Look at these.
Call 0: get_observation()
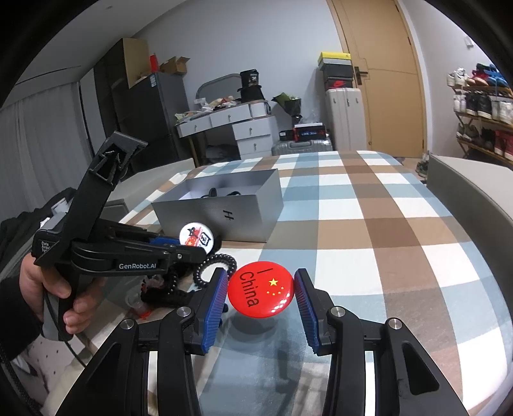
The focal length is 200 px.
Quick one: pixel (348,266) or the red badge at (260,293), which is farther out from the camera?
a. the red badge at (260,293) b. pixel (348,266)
b.
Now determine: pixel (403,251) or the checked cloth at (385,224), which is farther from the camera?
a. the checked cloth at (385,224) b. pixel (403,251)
a.
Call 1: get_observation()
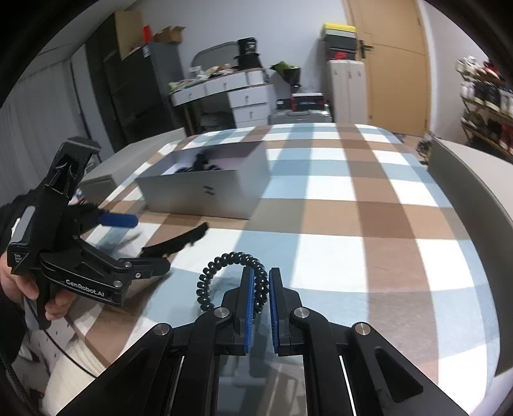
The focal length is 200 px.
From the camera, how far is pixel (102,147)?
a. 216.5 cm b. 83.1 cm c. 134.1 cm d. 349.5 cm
a.
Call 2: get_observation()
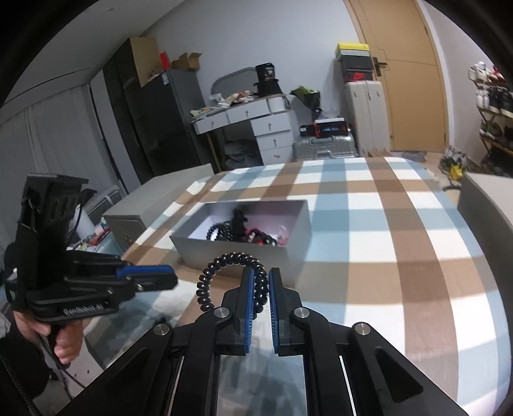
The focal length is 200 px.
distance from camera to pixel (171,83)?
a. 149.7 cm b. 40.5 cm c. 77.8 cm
a.
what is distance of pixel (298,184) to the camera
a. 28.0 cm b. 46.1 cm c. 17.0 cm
b.
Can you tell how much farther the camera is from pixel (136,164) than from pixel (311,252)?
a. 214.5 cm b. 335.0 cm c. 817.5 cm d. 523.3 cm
a.
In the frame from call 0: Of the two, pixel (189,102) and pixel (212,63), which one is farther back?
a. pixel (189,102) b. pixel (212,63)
a.
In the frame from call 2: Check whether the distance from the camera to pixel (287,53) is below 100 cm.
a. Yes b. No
b.
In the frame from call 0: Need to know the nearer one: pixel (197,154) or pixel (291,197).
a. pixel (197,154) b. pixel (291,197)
b.
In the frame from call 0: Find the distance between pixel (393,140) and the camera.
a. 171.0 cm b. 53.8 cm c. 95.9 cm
a.
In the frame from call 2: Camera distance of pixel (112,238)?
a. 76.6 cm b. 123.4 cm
a.
